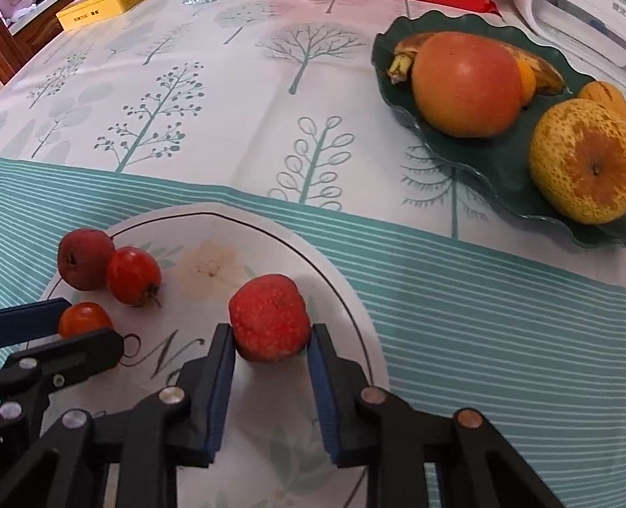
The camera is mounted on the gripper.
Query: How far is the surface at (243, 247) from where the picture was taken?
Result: Around 0.154 meters
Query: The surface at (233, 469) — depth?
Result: Around 0.109 meters
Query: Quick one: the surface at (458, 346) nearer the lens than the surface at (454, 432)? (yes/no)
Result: No
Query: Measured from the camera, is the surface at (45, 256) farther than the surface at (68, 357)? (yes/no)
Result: Yes
